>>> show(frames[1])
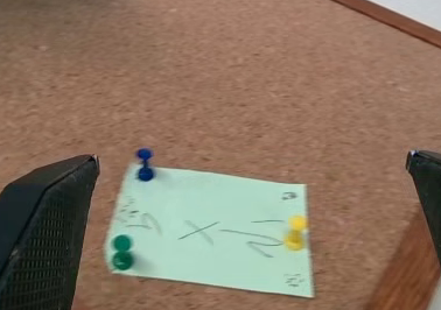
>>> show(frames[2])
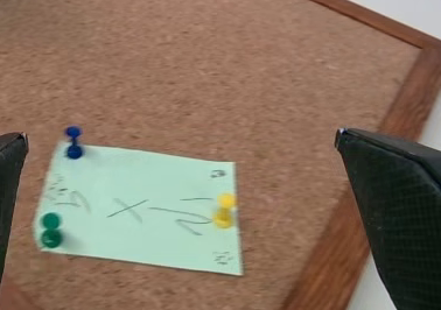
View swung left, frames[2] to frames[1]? Yes.
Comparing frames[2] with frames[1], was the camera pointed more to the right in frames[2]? Yes.
